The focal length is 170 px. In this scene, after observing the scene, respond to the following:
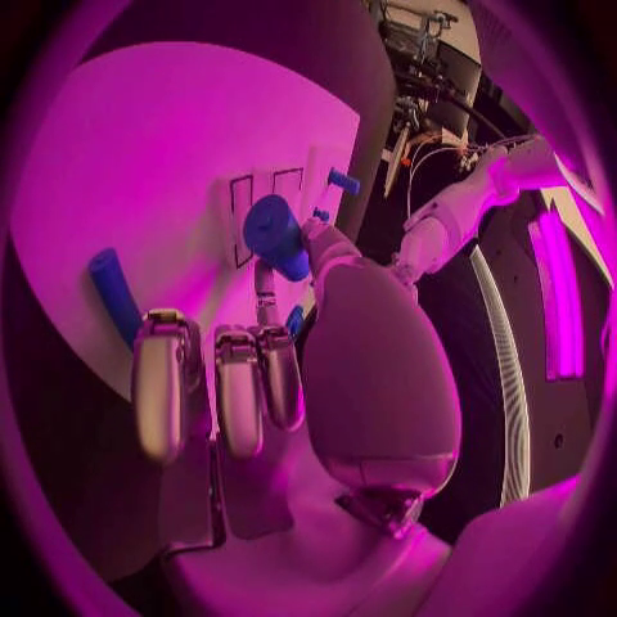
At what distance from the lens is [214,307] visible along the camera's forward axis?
0.14 m

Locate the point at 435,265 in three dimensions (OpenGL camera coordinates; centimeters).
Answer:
(27.8, 7.2, -30.0)

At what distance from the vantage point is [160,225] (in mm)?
70

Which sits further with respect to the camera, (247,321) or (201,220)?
(247,321)

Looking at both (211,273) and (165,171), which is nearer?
(165,171)

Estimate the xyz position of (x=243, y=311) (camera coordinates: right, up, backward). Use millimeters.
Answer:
(-69, -4, -189)

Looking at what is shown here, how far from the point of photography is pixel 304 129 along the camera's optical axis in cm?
13.3

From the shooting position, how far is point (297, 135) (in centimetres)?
13.1

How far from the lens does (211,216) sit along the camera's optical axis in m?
0.10

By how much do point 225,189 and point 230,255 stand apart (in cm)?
4.3

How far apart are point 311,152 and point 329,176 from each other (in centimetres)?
6.2

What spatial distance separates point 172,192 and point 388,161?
1.60 meters

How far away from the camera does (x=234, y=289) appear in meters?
0.16

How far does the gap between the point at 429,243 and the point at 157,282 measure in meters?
0.41

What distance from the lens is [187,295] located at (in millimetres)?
109

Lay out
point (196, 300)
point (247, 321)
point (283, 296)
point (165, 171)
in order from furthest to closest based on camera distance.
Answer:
point (283, 296) > point (247, 321) > point (196, 300) > point (165, 171)

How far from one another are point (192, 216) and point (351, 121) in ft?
0.87

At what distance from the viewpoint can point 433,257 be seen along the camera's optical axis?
0.954ft

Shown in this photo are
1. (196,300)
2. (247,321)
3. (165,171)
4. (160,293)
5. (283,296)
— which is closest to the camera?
(165,171)

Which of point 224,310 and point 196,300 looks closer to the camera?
point 196,300

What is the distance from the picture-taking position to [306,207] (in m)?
0.20

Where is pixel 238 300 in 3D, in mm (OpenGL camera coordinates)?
(-69, 6, -172)

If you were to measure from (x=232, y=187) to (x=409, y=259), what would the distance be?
334 millimetres
